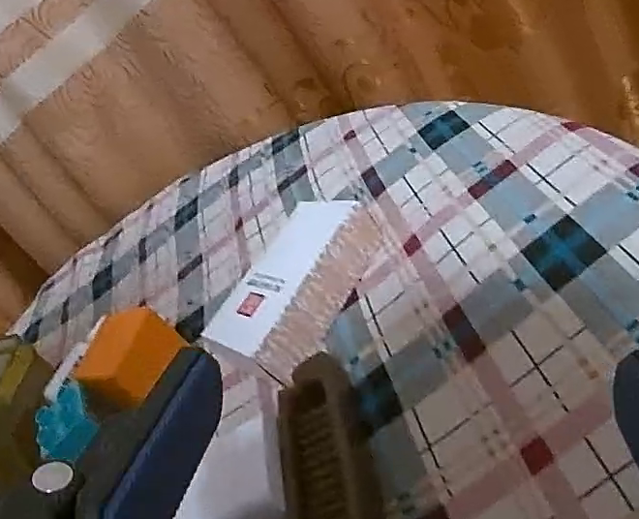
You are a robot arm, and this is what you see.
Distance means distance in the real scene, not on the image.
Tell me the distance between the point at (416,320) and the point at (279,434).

The point at (279,434) lies at a distance from the point at (416,320) of about 0.063m.

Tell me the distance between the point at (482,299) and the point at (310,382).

The point at (310,382) lies at a distance from the point at (482,299) of about 0.065m.

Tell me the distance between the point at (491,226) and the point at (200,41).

The point at (200,41) lies at a distance from the point at (491,226) of about 0.283m.

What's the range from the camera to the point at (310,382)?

Seen from the camera, the point at (310,382) lies at a depth of 0.203m.

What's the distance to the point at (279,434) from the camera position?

The camera is separated from the point at (279,434) by 0.190m.

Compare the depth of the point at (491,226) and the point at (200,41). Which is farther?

Between the point at (491,226) and the point at (200,41), the greater distance from the camera belongs to the point at (200,41).

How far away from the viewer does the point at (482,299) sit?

In this image, the depth of the point at (482,299) is roughly 0.193m.

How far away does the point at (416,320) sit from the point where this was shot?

In this image, the depth of the point at (416,320) is roughly 0.208m.

